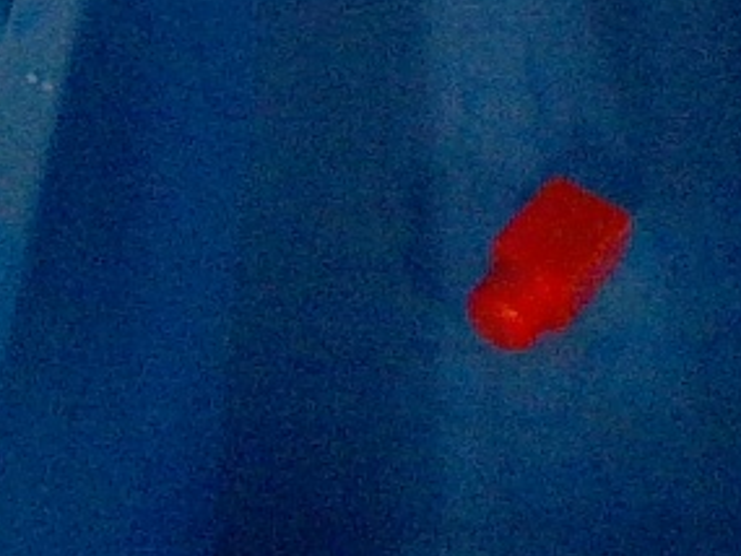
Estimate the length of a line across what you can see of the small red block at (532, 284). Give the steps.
Physical size ≈ 6.4 cm
Opposite edges: (489, 344), (597, 195)
Size in the image = √((597 − 489)² + (344 − 195)²) = 184 px
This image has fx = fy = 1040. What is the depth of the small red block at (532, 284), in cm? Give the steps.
Depth = focal length × physical size ÷ size in the image = 1040 × 6.4 ÷ 184 = 36.2 cm
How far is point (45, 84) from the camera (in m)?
0.226
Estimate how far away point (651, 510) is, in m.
0.330
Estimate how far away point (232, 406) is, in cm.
36.4
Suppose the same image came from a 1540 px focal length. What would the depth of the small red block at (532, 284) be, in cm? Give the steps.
Depth = focal length × physical size ÷ size in the image = 1540 × 6.4 ÷ 184 = 53.6 cm
